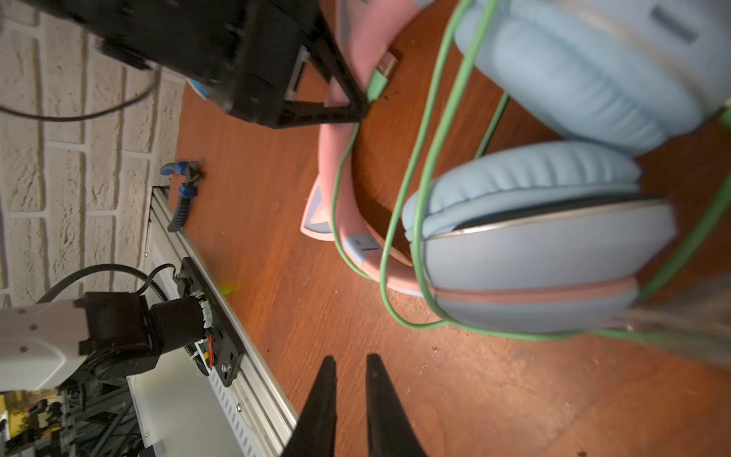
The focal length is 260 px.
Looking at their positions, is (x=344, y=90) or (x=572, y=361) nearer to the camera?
(x=572, y=361)

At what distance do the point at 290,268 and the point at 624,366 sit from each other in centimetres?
24.5

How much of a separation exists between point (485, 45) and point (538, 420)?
17.7 centimetres

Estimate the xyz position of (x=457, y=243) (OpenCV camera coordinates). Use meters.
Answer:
(0.039, 0.007, 0.093)

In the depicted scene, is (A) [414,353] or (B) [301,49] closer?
(B) [301,49]

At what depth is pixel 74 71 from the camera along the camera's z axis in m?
0.39

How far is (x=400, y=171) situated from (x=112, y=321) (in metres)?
0.34

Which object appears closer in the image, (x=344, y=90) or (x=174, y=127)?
(x=344, y=90)

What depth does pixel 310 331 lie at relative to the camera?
0.837 ft

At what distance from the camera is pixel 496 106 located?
0.15 meters

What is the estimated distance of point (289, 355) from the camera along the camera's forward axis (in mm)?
278

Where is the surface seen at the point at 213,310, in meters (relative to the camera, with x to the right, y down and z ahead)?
(-0.194, 0.116, 0.364)

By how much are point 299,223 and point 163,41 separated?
167 mm

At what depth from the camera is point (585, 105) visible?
0.264 feet

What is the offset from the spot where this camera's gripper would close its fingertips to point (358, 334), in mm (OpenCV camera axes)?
(8, 38, 123)

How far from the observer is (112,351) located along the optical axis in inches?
10.78

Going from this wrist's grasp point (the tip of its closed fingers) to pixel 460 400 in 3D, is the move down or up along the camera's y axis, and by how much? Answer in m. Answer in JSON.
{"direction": "down", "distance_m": 0.057}

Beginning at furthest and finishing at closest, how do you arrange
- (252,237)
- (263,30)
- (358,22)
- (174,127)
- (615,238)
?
(174,127)
(252,237)
(358,22)
(263,30)
(615,238)

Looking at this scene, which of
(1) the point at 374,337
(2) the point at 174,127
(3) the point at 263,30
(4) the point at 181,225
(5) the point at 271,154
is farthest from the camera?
(2) the point at 174,127

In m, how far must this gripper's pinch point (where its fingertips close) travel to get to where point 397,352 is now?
0.11

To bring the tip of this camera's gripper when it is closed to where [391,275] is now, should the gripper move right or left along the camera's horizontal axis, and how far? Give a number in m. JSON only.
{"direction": "right", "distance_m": 0.026}

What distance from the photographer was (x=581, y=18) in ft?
0.24

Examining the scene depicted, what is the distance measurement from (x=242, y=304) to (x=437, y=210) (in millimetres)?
313

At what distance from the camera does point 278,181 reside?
0.28m

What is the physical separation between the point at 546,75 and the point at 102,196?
67.9 cm

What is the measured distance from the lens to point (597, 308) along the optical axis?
0.08 meters

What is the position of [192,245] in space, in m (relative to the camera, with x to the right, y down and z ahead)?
(-0.265, 0.035, 0.433)
